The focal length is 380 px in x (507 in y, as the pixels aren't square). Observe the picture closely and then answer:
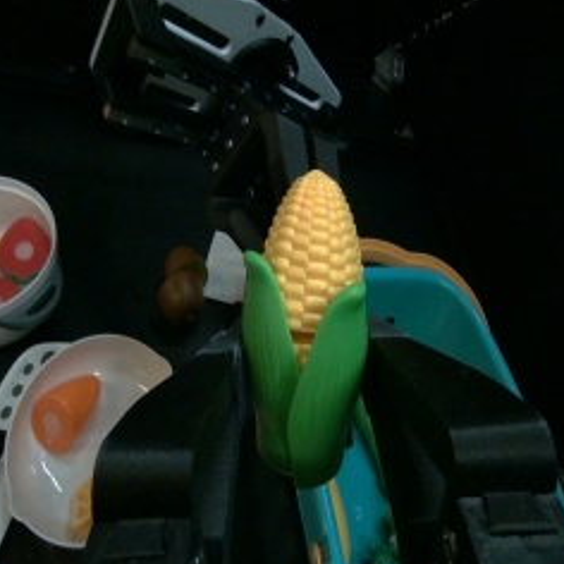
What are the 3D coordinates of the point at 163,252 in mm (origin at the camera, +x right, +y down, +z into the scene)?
(-135, -25, 427)

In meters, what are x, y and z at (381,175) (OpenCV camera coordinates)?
(0.157, -0.126, 0.601)

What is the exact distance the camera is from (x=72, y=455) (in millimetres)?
277

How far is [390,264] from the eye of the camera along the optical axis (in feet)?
1.095

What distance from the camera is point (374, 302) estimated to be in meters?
0.320

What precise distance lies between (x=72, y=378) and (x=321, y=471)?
0.250 metres

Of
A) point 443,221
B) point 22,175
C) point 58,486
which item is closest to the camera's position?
point 58,486

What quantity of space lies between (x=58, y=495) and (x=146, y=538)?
0.246m

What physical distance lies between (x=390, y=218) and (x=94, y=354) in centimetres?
41.8

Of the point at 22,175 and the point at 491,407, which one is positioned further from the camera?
the point at 22,175

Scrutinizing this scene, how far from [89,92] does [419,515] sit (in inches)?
22.43

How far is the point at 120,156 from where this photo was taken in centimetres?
48.2

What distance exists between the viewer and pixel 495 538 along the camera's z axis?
6.6 cm

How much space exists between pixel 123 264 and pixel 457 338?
344 millimetres

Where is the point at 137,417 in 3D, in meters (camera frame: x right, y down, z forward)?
(-0.032, 0.022, 0.082)

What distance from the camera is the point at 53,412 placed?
0.898 feet

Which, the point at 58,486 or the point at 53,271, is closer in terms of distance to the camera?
the point at 58,486

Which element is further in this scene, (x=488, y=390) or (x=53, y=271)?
(x=53, y=271)

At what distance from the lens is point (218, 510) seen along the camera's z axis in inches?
4.06

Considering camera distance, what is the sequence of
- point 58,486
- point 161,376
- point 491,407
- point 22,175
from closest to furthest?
point 491,407, point 58,486, point 161,376, point 22,175

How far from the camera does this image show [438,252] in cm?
54.6

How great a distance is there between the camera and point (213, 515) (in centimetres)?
10.2

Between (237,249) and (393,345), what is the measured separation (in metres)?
0.357
